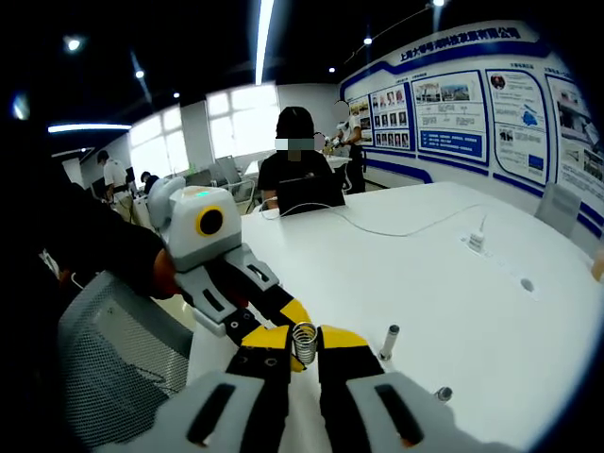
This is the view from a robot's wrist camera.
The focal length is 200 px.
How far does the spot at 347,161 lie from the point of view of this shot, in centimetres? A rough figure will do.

211

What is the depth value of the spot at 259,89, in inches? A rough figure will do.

142

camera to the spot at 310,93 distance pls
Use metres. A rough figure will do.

3.95

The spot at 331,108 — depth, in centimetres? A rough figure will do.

420

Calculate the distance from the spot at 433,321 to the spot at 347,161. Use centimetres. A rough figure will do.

213

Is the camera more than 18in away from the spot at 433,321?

no

